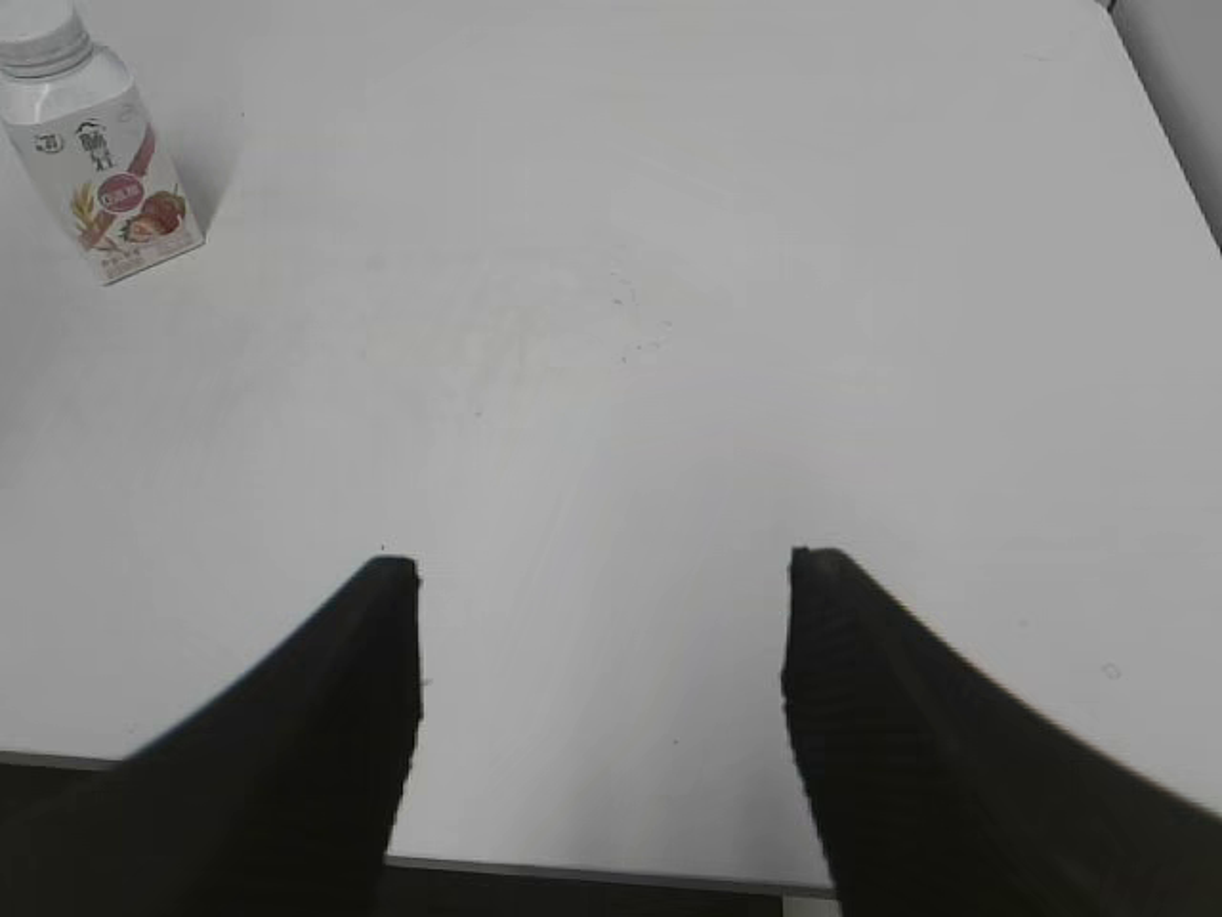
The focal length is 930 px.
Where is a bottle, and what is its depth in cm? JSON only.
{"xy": [98, 169], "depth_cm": 40.1}
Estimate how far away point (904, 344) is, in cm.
46.1
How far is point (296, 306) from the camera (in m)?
0.470
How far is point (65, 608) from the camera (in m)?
0.370
